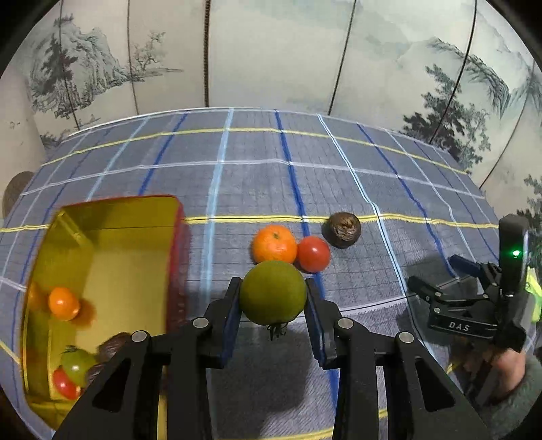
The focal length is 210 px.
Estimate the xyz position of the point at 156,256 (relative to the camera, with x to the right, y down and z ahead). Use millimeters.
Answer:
(-115, 27, 184)

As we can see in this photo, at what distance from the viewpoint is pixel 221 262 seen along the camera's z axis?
191 millimetres

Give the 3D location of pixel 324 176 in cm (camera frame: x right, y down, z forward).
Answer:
(7.7, -7.6, 28.8)

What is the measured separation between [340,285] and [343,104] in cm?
78.8

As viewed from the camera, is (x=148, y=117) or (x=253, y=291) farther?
(x=148, y=117)

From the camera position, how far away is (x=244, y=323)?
0.159m

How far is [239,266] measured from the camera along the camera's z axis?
19.1 centimetres

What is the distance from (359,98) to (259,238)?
2.622ft

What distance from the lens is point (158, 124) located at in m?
0.361

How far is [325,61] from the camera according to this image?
562mm

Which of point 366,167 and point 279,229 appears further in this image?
point 366,167

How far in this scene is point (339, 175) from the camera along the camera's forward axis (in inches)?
11.67

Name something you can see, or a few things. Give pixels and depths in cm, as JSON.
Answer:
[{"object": "red tin", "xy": [112, 244], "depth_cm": 18.2}, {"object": "dark brown fruit", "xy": [341, 229], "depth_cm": 20.5}, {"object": "green tomato", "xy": [273, 292], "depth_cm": 9.4}, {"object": "red tomato", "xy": [313, 254], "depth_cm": 17.6}]

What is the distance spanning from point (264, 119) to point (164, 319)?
405mm

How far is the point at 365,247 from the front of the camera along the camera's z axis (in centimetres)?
21.8

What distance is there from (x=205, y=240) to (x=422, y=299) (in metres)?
0.250

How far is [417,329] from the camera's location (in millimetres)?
161

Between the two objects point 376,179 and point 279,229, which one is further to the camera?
point 376,179
